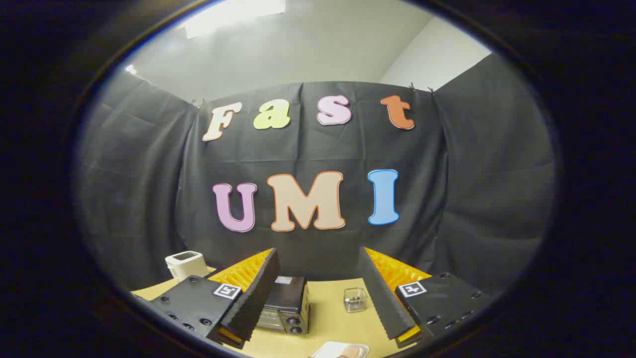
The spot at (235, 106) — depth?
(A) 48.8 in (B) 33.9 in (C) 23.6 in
(B) 33.9 in
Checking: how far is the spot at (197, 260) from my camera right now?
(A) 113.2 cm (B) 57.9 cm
(B) 57.9 cm
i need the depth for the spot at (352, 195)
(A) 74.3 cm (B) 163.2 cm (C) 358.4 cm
(A) 74.3 cm
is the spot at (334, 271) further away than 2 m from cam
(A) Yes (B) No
(B) No
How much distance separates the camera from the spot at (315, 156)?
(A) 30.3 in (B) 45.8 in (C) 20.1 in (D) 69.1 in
(A) 30.3 in
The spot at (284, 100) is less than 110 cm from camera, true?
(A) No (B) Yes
(B) Yes
